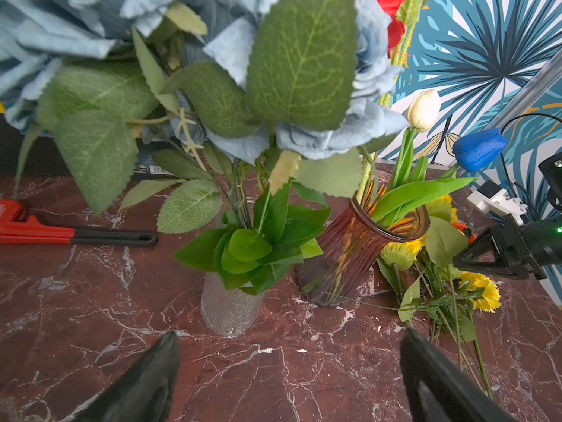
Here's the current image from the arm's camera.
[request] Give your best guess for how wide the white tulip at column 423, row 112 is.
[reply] 0.033 metres.
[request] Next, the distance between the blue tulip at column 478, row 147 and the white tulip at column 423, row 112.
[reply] 0.070 metres.
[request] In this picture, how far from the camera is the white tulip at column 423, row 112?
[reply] 0.286 metres.
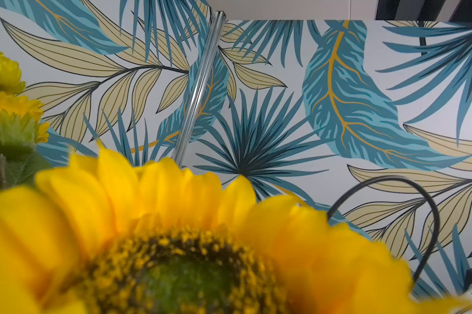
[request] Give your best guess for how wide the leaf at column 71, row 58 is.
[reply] 0.056 metres.
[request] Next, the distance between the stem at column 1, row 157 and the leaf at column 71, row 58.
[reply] 0.410 metres.
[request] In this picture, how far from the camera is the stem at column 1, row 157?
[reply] 0.223 metres.
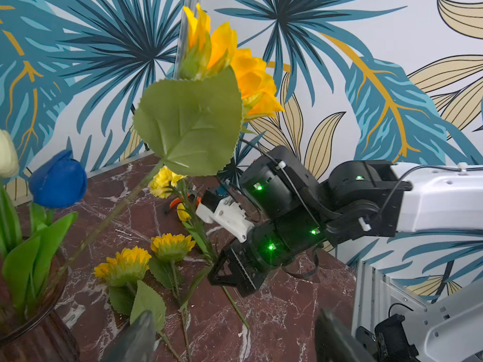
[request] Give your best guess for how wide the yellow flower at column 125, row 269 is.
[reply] 0.055 metres.
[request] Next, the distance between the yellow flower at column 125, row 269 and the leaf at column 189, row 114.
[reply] 0.354 metres.
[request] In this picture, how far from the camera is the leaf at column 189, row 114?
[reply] 0.150 metres.
